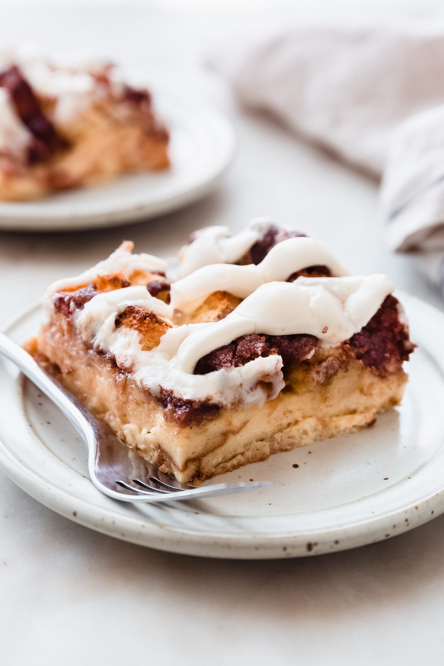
Query: What's the camera's distance to the cinnamon roll casserole slice located at x=227, y=348? Answer in a sentence.
Result: The range from the camera to the cinnamon roll casserole slice located at x=227, y=348 is 11.5 in.
Query: What's the camera's distance to the spot at pixel x=214, y=458? Answer in a sentence.
Result: The range from the camera to the spot at pixel x=214, y=458 is 11.6 in.
Query: What's the camera's distance to the spot at pixel x=336, y=489? Answer in a sentence.
Result: The range from the camera to the spot at pixel x=336, y=489 is 11.3 in.
Query: What's the camera's distance to the spot at pixel x=363, y=358? Answer in a sentence.
Result: The range from the camera to the spot at pixel x=363, y=358 is 12.3 in.
Query: What's the camera's distance to the spot at pixel x=291, y=255? Answer in a sentence.
Result: The range from the camera to the spot at pixel x=291, y=255 is 12.5 in.
Query: How far apart, point to point, are the cinnamon roll casserole slice located at x=227, y=348 and the spot at pixel x=214, y=458? Answer in a sentence.
Result: As the crow flies, the cinnamon roll casserole slice located at x=227, y=348 to the spot at pixel x=214, y=458 is 1.1 in.
